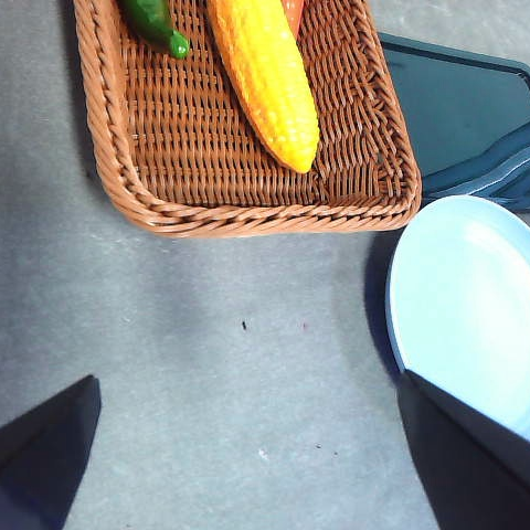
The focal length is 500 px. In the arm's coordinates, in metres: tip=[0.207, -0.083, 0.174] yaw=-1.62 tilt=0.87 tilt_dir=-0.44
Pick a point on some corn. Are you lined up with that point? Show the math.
Corn: at (265, 72)
Spot straight below the gripper: (124, 443)
Offset right in the image ~ 0.052 m
Offset up in the image ~ 0.211 m
Image right, in the arm's axes = (cos(yaw), sin(yaw)) = (cos(-1.62), sin(-1.62)) = (-0.049, -0.999)
Image up, in the arm's axes = (-sin(yaw), cos(yaw)) = (0.999, -0.049)
Move = offset right * image right + offset up * image up = 0.052 * (-0.049, -0.999) + 0.211 * (0.999, -0.049) = (0.208, -0.062) m
Goal = tip + move = (0.207, -0.083) + (0.208, -0.062) = (0.415, -0.145) m
Length of the move = sqrt(0.208**2 + (-0.062)**2) = 0.217 m
Lined up (within 0.02 m)? 0.217 >= 0.02, so no
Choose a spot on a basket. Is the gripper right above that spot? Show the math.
Basket: at (222, 166)
Spot straight below the gripper: (124, 443)
Offset right in the image ~ 0.041 m
Offset up in the image ~ 0.167 m
Image right, in the arm's axes = (cos(yaw), sin(yaw)) = (cos(-1.62), sin(-1.62)) = (-0.049, -0.999)
Image up, in the arm's axes = (-sin(yaw), cos(yaw)) = (0.999, -0.049)
Move = offset right * image right + offset up * image up = 0.041 * (-0.049, -0.999) + 0.167 * (0.999, -0.049) = (0.165, -0.049) m
Goal = tip + move = (0.207, -0.083) + (0.165, -0.049) = (0.372, -0.132) m
Length of the move = sqrt(0.165**2 + (-0.049)**2) = 0.172 m
Lined up (within 0.02 m)? 0.172 >= 0.02, so no
